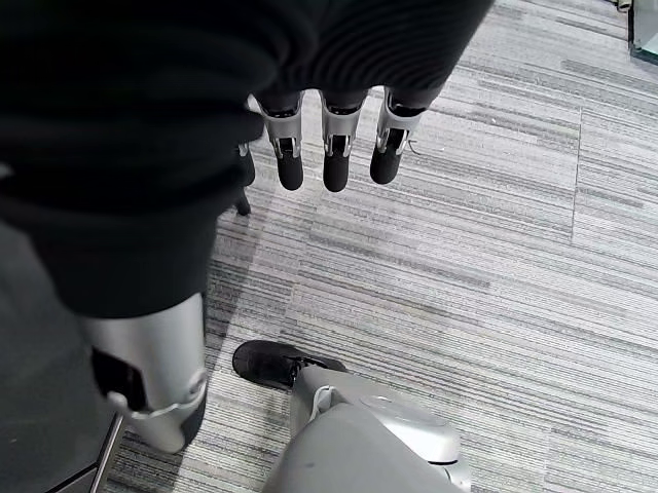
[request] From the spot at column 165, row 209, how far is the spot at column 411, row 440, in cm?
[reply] 24.9 centimetres
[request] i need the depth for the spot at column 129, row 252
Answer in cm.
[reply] 6.3 centimetres
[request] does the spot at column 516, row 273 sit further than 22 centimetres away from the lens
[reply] yes
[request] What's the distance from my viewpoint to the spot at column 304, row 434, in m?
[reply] 0.190 metres
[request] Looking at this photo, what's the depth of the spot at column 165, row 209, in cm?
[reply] 6.3 centimetres
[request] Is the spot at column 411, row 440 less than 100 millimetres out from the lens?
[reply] no
